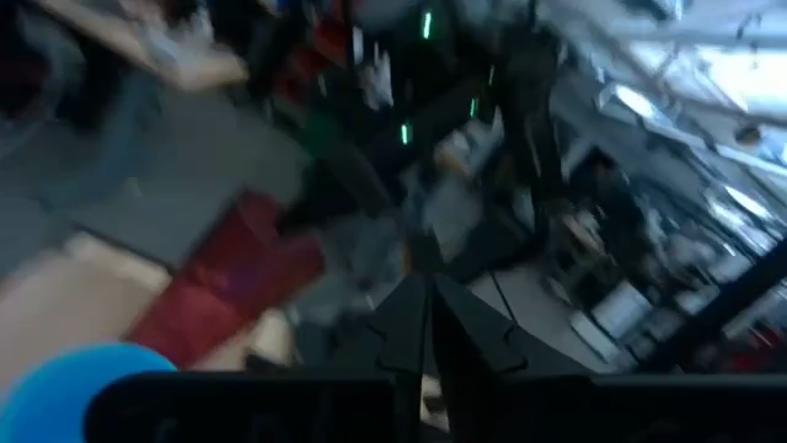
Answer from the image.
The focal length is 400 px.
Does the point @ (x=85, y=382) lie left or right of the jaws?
left

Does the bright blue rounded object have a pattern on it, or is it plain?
Plain, solid blue

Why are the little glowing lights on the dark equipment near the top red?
They're green, not red.

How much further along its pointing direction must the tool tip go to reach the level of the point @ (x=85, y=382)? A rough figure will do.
~82mm

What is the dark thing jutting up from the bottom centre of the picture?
It is the black gripper that the camera is looking past.

